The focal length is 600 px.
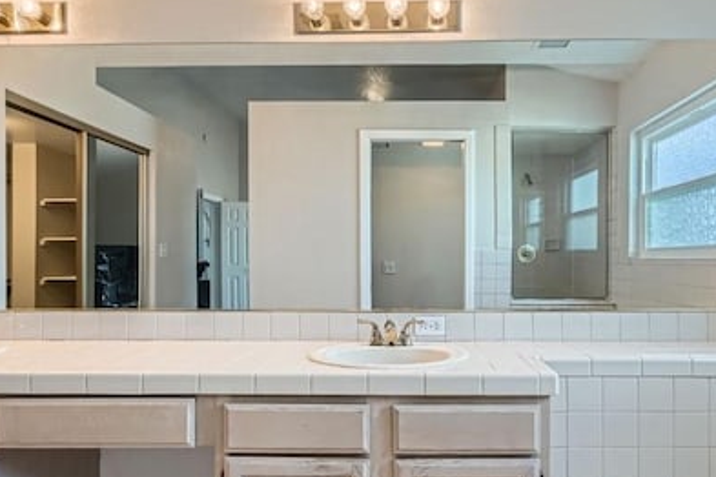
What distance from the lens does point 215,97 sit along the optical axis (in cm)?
226

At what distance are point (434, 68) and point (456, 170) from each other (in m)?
0.38

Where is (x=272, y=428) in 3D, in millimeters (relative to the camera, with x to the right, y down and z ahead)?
(-223, 503, 1579)

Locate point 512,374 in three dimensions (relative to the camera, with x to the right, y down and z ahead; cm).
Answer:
(41, 36, 155)

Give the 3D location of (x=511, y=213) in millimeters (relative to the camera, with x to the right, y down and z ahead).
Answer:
(563, -90, 2144)

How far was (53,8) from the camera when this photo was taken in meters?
2.29

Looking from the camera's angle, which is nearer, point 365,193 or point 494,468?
point 494,468

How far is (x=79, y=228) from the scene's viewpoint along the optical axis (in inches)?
91.4

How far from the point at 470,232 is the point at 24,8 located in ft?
5.95

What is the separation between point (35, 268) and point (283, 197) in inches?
38.1

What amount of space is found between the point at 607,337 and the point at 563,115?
0.83 m

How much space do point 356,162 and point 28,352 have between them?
1.26 m

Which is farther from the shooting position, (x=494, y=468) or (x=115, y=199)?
(x=115, y=199)

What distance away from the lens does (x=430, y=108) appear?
218 centimetres

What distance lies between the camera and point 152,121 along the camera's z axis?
7.52ft

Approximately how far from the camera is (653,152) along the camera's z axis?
215 cm

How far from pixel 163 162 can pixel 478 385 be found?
144 cm

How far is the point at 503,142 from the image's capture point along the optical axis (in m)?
2.16

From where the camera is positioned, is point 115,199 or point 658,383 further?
point 115,199

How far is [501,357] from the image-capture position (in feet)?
5.89

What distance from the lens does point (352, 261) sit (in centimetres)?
221
